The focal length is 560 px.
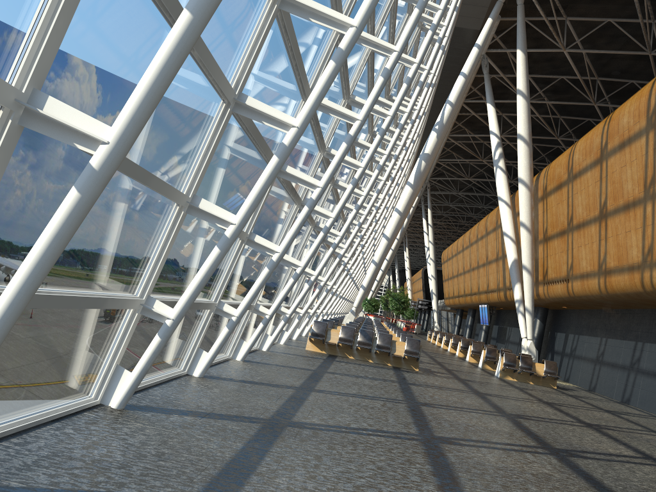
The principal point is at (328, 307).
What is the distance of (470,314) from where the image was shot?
4439 cm

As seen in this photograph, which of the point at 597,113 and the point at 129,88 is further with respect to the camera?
the point at 597,113

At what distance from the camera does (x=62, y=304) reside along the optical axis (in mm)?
4204

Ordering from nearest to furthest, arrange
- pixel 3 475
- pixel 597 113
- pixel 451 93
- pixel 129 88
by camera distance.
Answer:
pixel 3 475, pixel 129 88, pixel 451 93, pixel 597 113

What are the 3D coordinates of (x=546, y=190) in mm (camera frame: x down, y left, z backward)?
(-4375, -8175, -21167)

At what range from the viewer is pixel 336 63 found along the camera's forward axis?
18.1 feet

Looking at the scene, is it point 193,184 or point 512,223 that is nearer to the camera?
point 193,184

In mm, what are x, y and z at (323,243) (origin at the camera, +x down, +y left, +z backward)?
(-1961, 128, -17421)

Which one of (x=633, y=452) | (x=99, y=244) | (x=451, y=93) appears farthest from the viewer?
(x=451, y=93)

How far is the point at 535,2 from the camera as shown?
22.9 meters

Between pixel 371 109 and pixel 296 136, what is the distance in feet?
10.1

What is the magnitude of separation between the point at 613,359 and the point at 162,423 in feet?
58.5

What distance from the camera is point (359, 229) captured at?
16.3m

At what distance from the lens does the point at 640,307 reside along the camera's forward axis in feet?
57.7

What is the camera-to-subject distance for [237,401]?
23.3ft

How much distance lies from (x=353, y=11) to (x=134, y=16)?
5.99 m

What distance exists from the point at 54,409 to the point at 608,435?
361 inches

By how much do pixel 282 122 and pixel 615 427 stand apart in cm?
952

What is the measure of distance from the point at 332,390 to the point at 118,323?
465 cm

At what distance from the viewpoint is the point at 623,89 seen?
35.2 m

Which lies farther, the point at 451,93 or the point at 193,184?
the point at 451,93

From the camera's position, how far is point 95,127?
116 inches

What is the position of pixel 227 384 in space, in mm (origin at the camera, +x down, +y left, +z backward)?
(1118, 1449, -8164)
